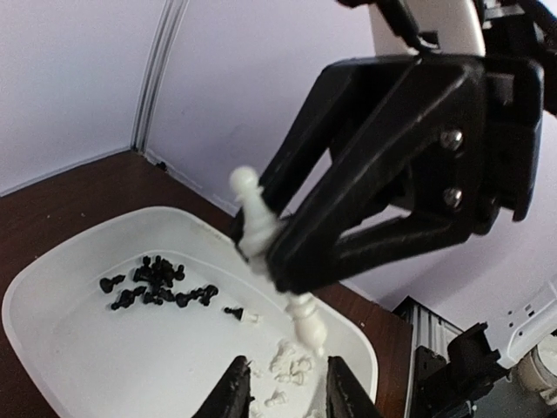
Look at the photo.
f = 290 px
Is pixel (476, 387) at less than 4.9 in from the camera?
No
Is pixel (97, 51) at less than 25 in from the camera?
Yes
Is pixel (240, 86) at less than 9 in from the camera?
No
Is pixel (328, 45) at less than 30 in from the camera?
Yes
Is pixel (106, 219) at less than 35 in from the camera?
Yes
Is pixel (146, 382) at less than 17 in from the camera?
Yes
